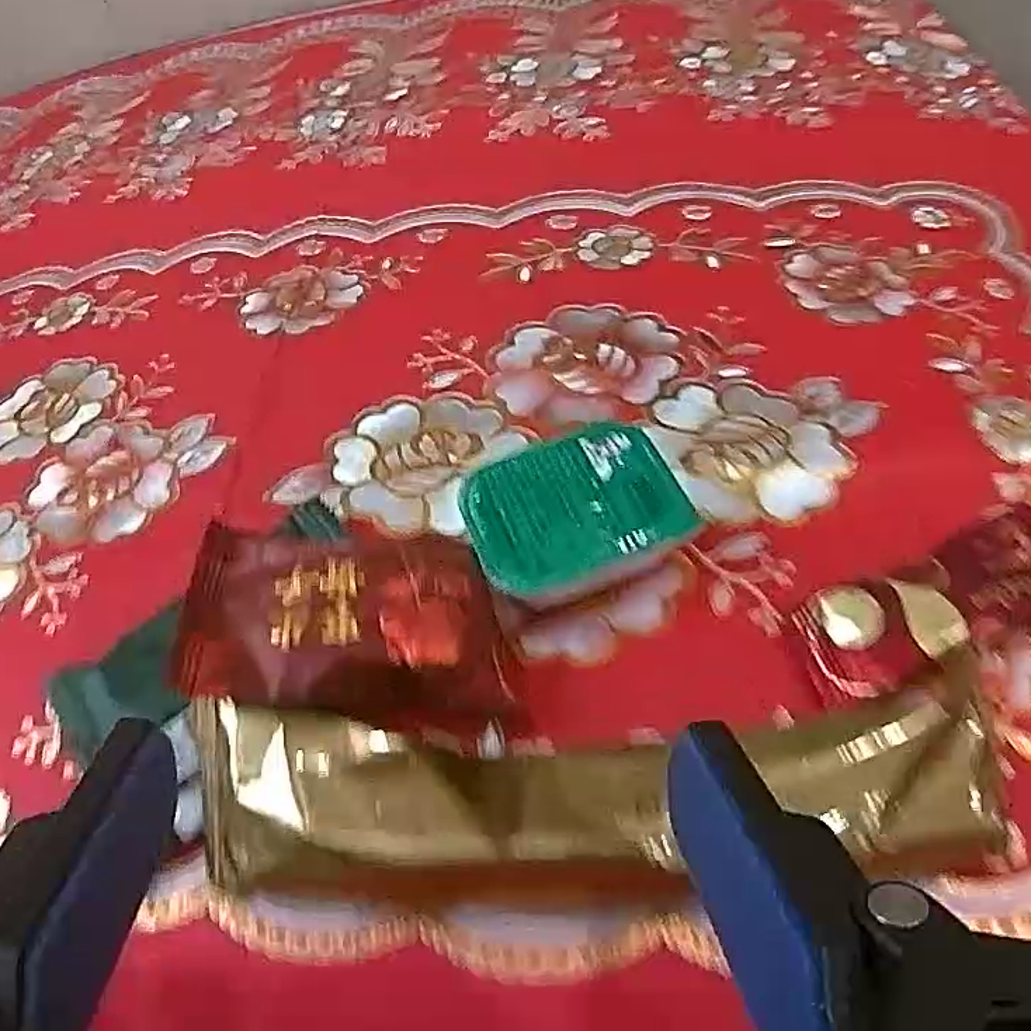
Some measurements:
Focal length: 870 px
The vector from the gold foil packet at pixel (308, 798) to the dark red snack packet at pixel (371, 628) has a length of 3.9 centimetres.
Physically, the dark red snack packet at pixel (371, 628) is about 7.4 centimetres in length.
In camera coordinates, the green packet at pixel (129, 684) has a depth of 21.1 centimetres.
